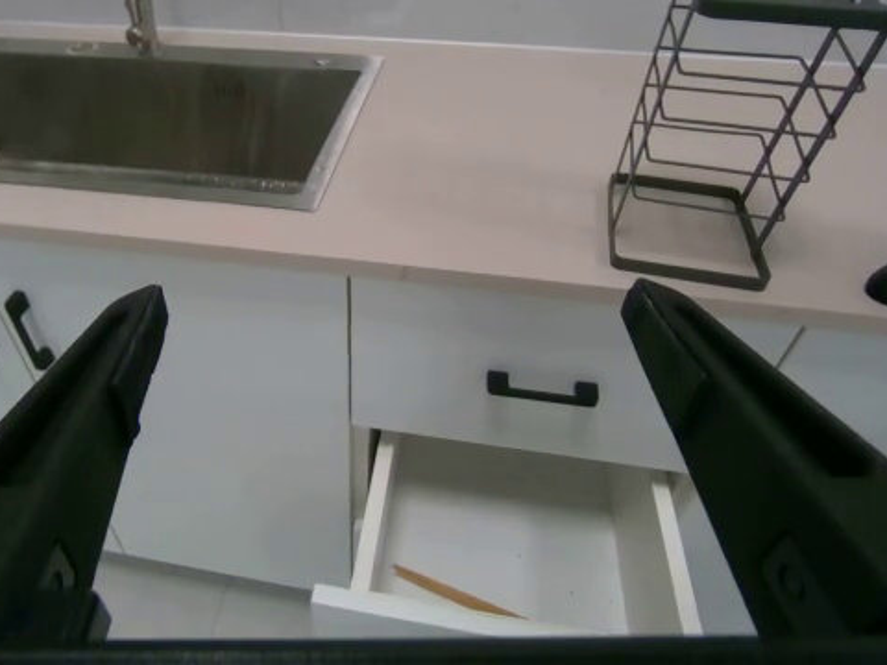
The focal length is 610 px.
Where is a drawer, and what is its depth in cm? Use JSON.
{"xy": [540, 529], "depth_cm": 75.3}
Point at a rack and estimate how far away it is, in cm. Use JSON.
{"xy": [767, 100], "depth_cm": 76.9}
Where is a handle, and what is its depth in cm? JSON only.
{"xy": [586, 390], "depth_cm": 55.1}
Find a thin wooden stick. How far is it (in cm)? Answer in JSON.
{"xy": [422, 580], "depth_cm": 70.7}
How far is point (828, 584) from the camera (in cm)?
7.3
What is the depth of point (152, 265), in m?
0.54
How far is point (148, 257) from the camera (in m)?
0.54
